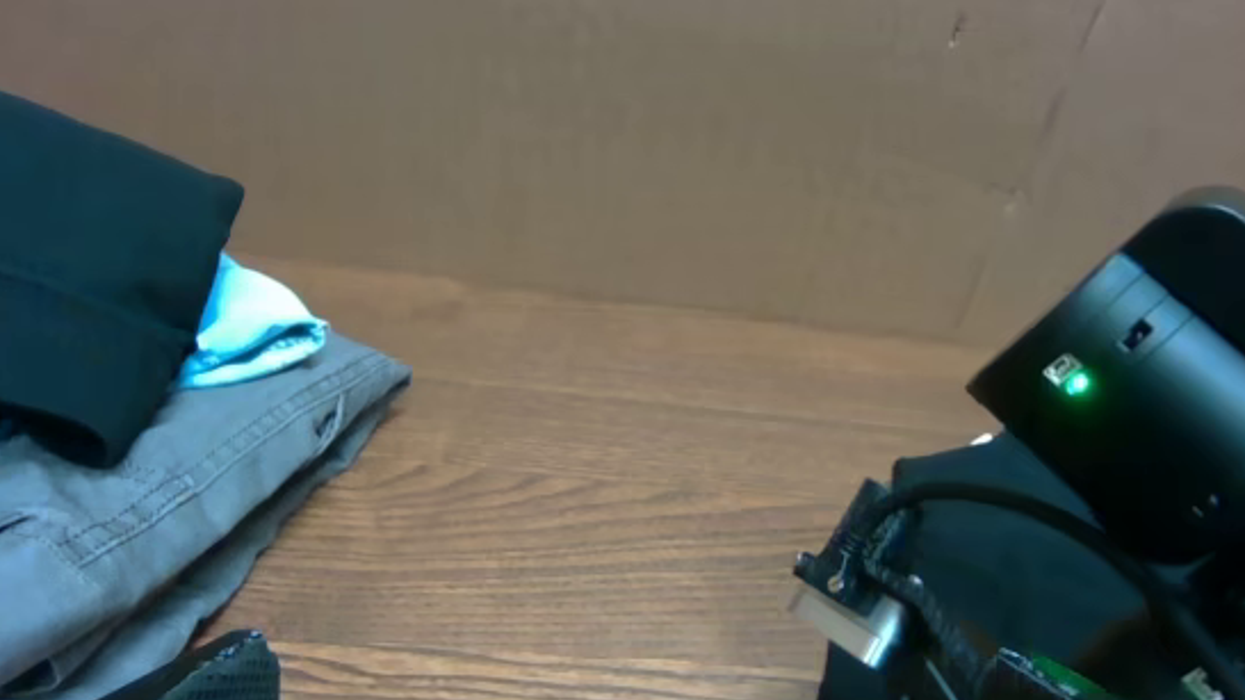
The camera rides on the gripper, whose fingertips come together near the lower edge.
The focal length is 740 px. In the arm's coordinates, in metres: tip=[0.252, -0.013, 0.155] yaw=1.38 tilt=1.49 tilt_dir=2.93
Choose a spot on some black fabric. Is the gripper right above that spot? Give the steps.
Black fabric: pixel (67, 226)
Where the gripper would land: below the picture
Gap right in the picture ≈ -0.214 m
Gap up in the picture ≈ 0.215 m
Picture right, in the arm's axes = (cos(yaw), sin(yaw)) = (cos(1.38), sin(1.38)) = (0.190, 0.982)
Picture up, in the arm's axes = (-sin(yaw), cos(yaw)) = (-0.982, 0.190)
Move = gap right × picture right + gap up × picture up = -0.214 × (0.190, 0.982) + 0.215 × (-0.982, 0.190) = (-0.252, -0.169) m
Target = tip + move = (0.252, -0.013) + (-0.252, -0.169) = (0.000, -0.182) m
Distance to move = √((-0.252)² + (-0.169)²) = 0.303 m
Lined up (within 0.02 m)? 0.303 ≥ 0.02, so no
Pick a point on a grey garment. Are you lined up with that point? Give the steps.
Grey garment: pixel (46, 543)
Where the gripper would land: below the picture
Gap right in the picture ≈ -0.157 m
Gap up in the picture ≈ 0.100 m
Picture right, in the arm's axes = (cos(yaw), sin(yaw)) = (cos(1.38), sin(1.38)) = (0.190, 0.982)
Picture up, in the arm's axes = (-sin(yaw), cos(yaw)) = (-0.982, 0.190)
Move = gap right × picture right + gap up × picture up = -0.157 × (0.190, 0.982) + 0.100 × (-0.982, 0.190) = (-0.128, -0.135) m
Target = tip + move = (0.252, -0.013) + (-0.128, -0.135) = (0.124, -0.148) m
Distance to move = √((-0.128)² + (-0.135)²) = 0.186 m
Lined up (within 0.02 m)? 0.186 ≥ 0.02, so no
